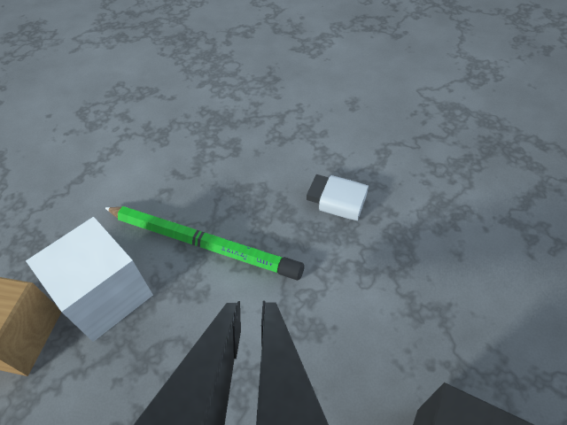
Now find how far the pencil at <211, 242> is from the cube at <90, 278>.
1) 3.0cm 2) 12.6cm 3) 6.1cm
3)
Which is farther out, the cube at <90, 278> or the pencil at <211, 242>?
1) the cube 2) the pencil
2)
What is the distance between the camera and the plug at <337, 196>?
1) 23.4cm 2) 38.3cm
1)
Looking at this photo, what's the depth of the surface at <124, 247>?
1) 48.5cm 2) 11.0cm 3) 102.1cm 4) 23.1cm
4)
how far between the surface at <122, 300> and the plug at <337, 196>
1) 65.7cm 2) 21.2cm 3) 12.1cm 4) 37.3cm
3)
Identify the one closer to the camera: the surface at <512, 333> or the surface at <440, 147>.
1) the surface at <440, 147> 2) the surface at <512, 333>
2)
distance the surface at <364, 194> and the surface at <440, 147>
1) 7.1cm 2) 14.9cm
1)
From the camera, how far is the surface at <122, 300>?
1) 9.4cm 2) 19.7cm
2)
